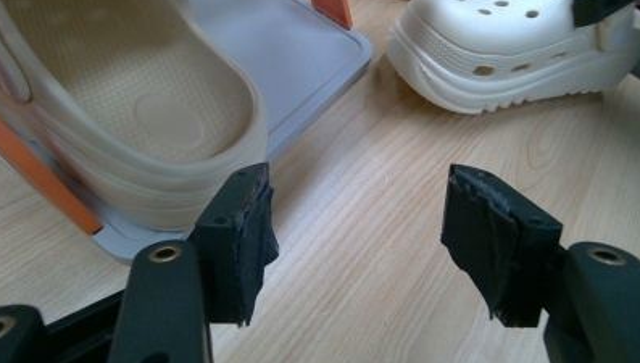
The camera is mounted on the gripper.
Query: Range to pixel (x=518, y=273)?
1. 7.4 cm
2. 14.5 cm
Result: 1
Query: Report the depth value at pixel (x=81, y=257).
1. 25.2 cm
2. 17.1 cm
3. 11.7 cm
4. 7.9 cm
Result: 2
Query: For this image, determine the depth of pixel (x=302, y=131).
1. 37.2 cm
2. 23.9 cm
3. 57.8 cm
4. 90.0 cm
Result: 2
